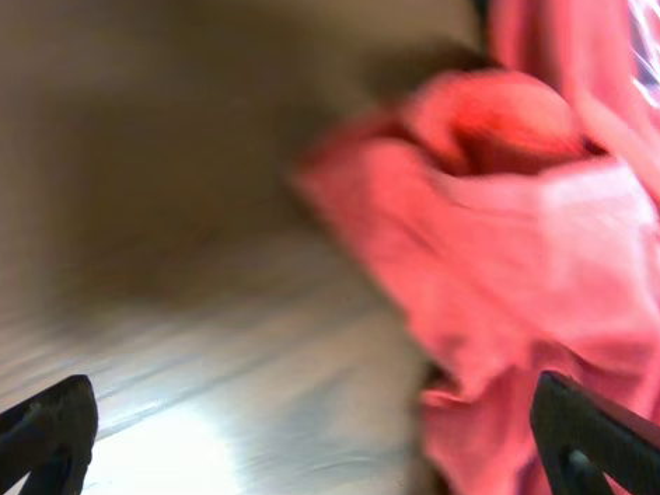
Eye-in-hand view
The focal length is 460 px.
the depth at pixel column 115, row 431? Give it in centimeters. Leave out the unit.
14.4
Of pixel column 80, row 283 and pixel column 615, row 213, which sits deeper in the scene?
pixel column 615, row 213
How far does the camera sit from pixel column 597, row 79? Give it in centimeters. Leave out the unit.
19.2
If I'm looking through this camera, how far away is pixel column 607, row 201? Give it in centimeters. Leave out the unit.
16.7
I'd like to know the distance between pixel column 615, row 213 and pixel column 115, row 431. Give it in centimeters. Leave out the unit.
18.9
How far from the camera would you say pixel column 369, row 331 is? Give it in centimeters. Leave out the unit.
16.9
